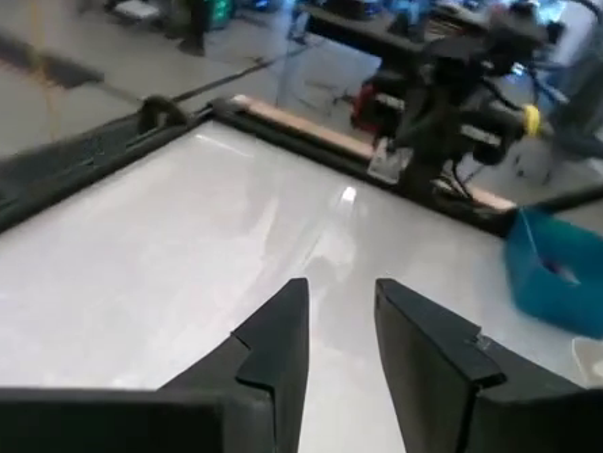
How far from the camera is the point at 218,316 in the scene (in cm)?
39.1

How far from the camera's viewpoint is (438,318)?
0.082 meters

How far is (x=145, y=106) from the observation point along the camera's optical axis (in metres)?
0.671

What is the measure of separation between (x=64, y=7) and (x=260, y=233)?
439.0cm

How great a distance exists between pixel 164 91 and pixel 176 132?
8.483ft

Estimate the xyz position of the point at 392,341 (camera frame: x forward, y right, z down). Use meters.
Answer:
(0.094, 0.019, 0.025)

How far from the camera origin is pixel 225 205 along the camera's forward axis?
0.541 m

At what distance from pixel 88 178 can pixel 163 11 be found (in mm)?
4260

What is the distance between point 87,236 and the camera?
42.6cm

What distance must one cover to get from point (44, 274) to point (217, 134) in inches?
15.27

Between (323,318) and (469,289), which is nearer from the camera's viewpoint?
(323,318)

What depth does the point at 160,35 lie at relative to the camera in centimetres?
400.6

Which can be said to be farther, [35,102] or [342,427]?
[35,102]

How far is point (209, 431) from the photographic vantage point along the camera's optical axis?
0.114 feet

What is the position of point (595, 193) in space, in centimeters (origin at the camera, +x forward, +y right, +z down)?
(62.3, 42.2, -4.8)

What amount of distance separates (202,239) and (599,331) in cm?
47.2

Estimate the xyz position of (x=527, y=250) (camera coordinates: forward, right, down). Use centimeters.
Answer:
(54.7, 28.4, 3.0)

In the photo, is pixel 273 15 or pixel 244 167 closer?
pixel 244 167

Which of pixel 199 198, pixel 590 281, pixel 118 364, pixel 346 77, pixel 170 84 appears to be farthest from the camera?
pixel 346 77

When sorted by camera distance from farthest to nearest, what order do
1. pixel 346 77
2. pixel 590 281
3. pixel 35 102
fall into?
pixel 346 77 > pixel 35 102 > pixel 590 281

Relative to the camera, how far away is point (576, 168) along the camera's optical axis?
11.953 ft

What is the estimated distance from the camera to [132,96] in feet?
9.134

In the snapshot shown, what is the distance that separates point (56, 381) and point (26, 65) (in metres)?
3.088
